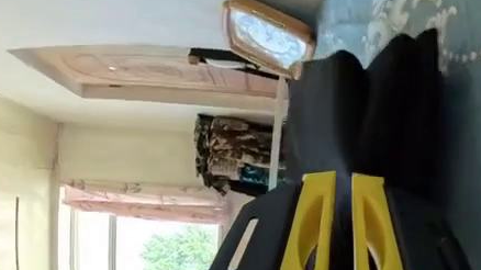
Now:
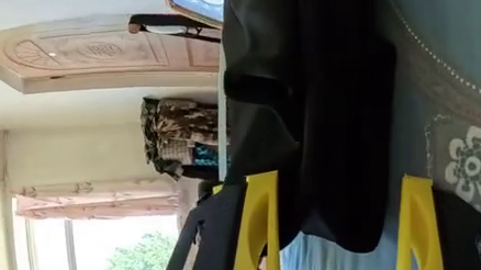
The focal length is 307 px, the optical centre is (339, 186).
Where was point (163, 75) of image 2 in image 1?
[219, 96]
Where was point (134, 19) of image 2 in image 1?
[194, 51]
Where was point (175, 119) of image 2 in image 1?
[227, 138]
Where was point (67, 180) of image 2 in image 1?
[117, 178]
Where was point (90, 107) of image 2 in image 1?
[146, 114]
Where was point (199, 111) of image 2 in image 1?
[251, 133]
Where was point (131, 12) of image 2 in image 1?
[190, 46]
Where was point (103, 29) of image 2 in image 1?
[163, 54]
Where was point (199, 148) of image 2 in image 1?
[248, 168]
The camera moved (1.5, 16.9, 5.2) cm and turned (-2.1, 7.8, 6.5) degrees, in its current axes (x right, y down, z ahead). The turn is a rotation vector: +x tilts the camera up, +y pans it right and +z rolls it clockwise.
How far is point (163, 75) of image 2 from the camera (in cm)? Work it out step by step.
Match in image 1: (219, 96)
Lens distortion: too large to triangulate
Depth by eye ≈ 189.8 cm
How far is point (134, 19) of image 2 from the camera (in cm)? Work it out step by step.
Match in image 1: (194, 51)
Lens distortion: too large to triangulate
Depth by eye ≈ 109.1 cm
